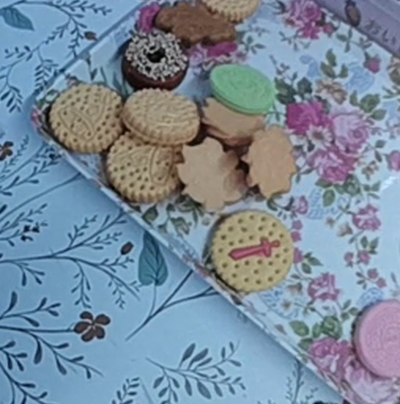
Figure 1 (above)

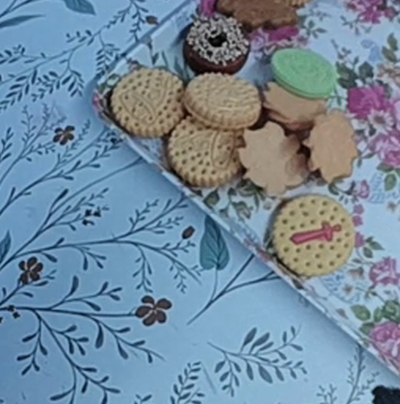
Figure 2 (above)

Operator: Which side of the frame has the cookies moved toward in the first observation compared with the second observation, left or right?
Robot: left
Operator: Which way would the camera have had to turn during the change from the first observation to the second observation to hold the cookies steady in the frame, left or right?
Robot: right
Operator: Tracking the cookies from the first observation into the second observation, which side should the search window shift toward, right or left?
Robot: right
